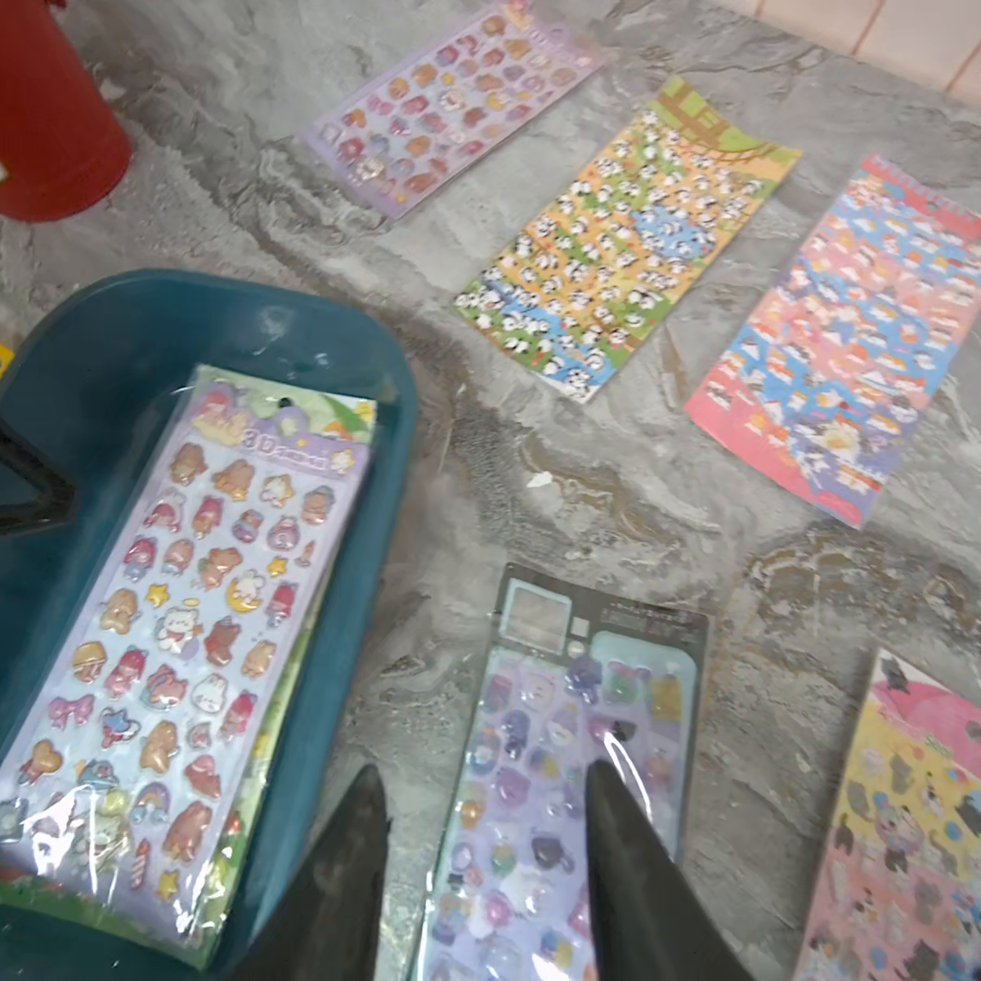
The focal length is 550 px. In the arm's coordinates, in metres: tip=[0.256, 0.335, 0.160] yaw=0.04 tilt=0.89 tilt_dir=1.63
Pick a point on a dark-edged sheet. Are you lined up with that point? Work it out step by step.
Dark-edged sheet: at (586, 661)
Where the gripper would land if lowered vertically: (501, 769)
Offset right in the image ≈ 0.038 m
Offset up in the image ≈ 0.041 m
Image right, in the arm's axes = (cos(yaw), sin(yaw)) = (cos(0.04), sin(0.04)) = (0.999, 0.040)
Image up, in the arm's axes = (-sin(yaw), cos(yaw)) = (-0.040, 0.999)
Move = offset right * image right + offset up * image up = 0.038 * (0.999, 0.040) + 0.041 * (-0.040, 0.999) = (0.036, 0.042) m
Target = tip + move = (0.256, 0.335) + (0.036, 0.042) = (0.292, 0.377) m
Length of the move = sqrt(0.036^2 + 0.042^2) = 0.055 m
Lined up (within 0.02 m)? 0.055 >= 0.02, so no
